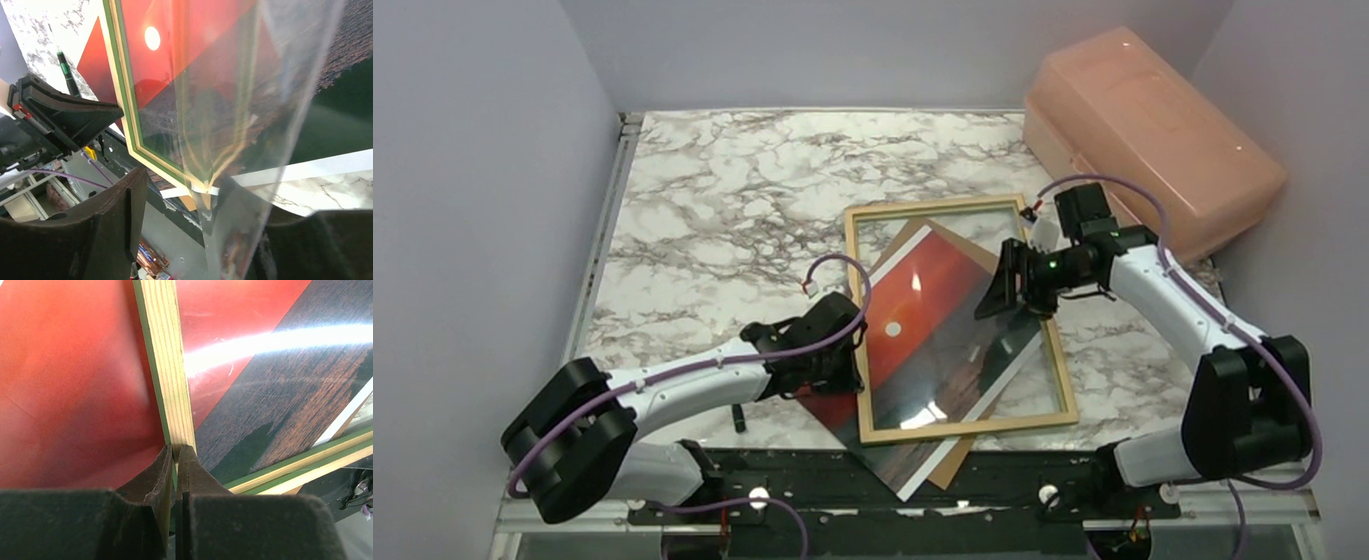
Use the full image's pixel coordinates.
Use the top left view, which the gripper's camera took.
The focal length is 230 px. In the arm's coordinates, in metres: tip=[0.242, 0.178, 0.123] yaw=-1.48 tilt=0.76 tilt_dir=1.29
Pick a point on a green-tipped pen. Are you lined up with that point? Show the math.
Green-tipped pen: at (65, 73)
Spot straight below the gripper: (256, 111)
Offset right in the image ≈ -0.394 m
Offset up in the image ≈ -0.042 m, ignoring height (the point only appears above the landing spot because of the viewpoint)
Image right, in the arm's axes = (cos(yaw), sin(yaw)) = (cos(-1.48), sin(-1.48)) = (0.091, -0.996)
Image up, in the arm's axes = (-sin(yaw), cos(yaw)) = (0.996, 0.091)
Move = offset right * image right + offset up * image up = -0.394 * (0.091, -0.996) + (-0.042) * (0.996, 0.091) = (-0.078, 0.389) m
New position = tip + move = (0.242, 0.178) + (-0.078, 0.389) = (0.164, 0.567) m
Distance to move = sqrt((-0.078)^2 + 0.389^2) = 0.397 m
Lined up (within 0.02 m)? 0.397 >= 0.02, so no
